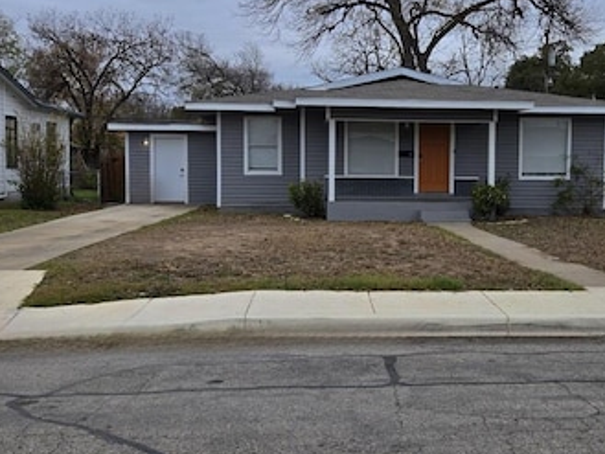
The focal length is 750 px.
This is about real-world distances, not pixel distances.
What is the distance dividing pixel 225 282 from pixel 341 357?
3454 millimetres

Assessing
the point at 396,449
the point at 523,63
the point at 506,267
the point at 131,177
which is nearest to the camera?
the point at 396,449

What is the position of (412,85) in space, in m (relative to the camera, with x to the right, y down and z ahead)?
(3.23, -4.15, 21.64)

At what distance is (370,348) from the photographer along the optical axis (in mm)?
6889

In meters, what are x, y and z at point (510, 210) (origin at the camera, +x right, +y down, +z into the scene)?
(5.65, -0.44, 19.91)

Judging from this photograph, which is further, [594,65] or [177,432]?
[594,65]

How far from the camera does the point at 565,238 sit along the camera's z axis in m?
14.7

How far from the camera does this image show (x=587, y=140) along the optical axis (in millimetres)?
19989

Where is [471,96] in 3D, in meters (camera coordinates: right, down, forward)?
(4.50, -3.48, 19.47)

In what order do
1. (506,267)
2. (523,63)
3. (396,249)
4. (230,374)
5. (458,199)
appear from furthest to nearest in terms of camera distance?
(523,63)
(458,199)
(396,249)
(506,267)
(230,374)

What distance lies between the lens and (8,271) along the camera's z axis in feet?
36.3

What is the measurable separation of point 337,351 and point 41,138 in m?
19.7

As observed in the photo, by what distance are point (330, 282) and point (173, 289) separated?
6.17ft

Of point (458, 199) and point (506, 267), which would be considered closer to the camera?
point (506, 267)

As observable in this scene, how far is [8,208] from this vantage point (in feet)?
79.4

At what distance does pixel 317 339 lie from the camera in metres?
7.33

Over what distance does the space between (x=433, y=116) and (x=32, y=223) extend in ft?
33.1

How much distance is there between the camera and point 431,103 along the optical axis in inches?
722

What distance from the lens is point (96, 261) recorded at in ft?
38.1

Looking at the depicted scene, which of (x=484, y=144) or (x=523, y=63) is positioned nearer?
(x=484, y=144)

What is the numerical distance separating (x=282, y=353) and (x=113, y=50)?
38.2 metres

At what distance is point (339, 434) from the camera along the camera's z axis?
183 inches

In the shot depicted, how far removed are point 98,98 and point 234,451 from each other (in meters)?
41.3
